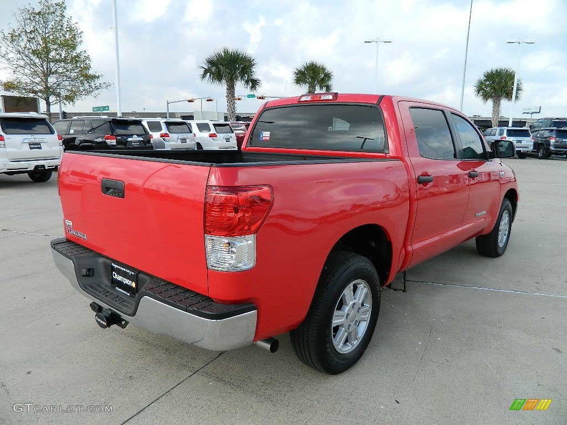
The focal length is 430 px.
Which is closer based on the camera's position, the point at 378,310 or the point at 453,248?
the point at 378,310

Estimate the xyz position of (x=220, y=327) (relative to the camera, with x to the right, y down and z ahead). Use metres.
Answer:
(-0.30, 0.55, 2.08)

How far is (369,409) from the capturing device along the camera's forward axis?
2.54 metres

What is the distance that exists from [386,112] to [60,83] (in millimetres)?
28305

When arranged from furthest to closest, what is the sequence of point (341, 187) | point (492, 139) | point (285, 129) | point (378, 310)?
point (492, 139)
point (285, 129)
point (378, 310)
point (341, 187)

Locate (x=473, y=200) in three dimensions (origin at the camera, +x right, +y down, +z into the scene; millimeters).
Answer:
(1893, -118, 4312)

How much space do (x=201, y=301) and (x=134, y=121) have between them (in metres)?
13.4

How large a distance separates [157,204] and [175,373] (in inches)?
49.2

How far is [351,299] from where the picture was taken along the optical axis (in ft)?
9.36

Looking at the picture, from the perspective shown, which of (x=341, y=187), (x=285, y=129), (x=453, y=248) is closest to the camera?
(x=341, y=187)

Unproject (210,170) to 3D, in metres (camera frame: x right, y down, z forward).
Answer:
(-0.35, -0.20, 2.07)

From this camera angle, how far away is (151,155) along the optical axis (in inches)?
141

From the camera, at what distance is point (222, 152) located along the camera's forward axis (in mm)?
4371

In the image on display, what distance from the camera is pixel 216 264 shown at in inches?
82.5

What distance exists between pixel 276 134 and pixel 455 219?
1.88 meters

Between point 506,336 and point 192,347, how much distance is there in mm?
2450

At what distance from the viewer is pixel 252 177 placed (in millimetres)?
2090

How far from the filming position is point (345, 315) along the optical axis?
280cm

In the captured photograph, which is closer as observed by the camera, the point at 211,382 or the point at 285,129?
the point at 211,382

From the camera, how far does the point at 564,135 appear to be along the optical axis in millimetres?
23656

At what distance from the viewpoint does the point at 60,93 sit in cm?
2680

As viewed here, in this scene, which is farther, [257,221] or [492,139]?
[492,139]

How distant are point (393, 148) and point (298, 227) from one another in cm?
143
